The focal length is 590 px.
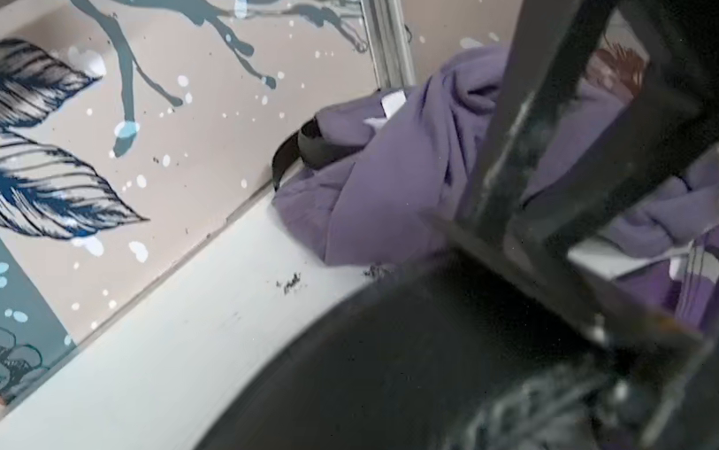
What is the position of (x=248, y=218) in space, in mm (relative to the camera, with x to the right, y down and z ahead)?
(-139, -9, 710)

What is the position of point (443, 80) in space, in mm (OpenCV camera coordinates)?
(79, -139, 623)

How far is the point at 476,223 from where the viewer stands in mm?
111

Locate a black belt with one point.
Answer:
(332, 443)

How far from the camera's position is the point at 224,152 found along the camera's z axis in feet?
2.412

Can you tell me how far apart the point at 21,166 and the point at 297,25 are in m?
0.391

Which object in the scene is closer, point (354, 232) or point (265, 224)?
point (354, 232)

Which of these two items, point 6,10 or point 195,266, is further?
point 195,266

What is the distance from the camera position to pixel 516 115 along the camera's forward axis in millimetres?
112

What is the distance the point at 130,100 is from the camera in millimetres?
624

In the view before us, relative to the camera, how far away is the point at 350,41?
33.72 inches

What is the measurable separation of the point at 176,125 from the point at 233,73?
3.86 inches

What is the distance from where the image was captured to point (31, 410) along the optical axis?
0.538 meters

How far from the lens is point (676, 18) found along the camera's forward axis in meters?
0.118

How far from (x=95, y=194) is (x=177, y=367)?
20.7cm

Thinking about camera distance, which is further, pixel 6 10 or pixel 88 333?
pixel 88 333

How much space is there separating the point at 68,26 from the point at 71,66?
0.038 m

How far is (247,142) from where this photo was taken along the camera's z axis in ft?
2.490
